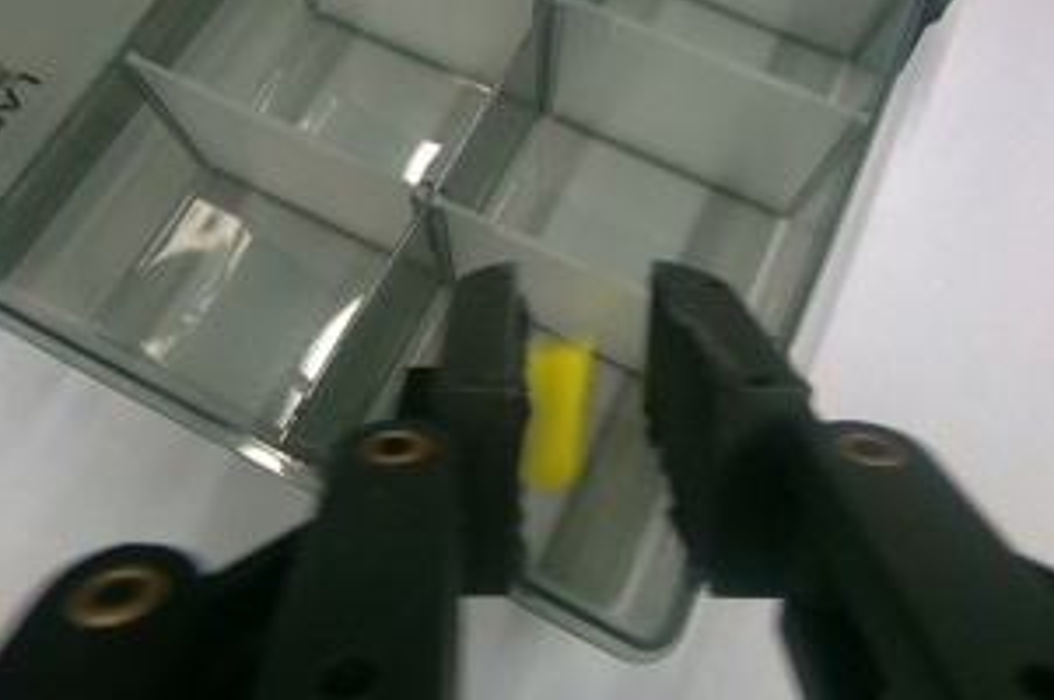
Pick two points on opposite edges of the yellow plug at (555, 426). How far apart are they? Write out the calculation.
True size ≈ 2.8 cm
Edge pixels: (553, 488), (559, 341)
Size in the image = √((559 − 553)² + (488 − 341)²) = 147 px
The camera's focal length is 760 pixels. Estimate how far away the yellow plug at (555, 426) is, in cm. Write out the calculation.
Distance = focal length × true size ÷ size in the image = 760 × 2.8 ÷ 147 = 14.5 cm
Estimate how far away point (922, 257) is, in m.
0.174
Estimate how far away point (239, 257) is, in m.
0.169
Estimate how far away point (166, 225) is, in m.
0.170
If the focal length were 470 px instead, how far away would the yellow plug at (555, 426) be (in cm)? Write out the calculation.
Distance = focal length × true size ÷ size in the image = 470 × 2.8 ÷ 147 = 9.0 cm
